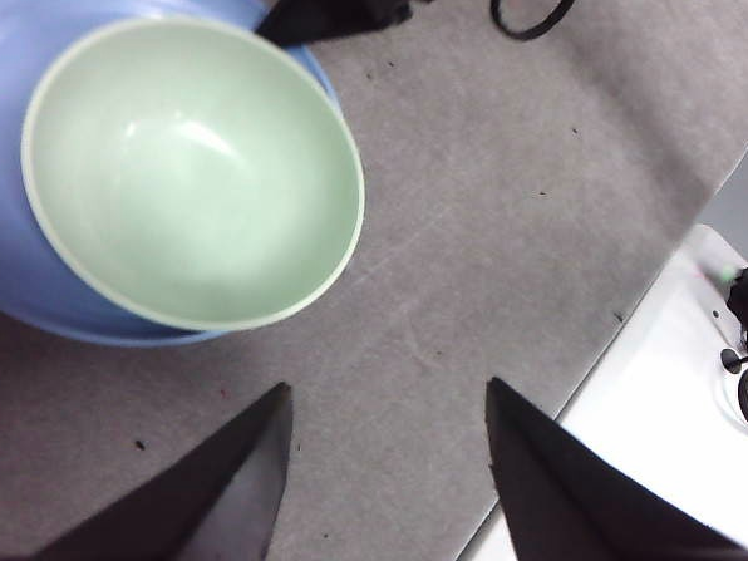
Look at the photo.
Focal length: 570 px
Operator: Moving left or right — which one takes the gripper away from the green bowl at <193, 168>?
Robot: Right
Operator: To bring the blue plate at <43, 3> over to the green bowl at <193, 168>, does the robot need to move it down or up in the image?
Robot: Down
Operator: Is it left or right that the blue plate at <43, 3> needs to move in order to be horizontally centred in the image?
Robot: Right
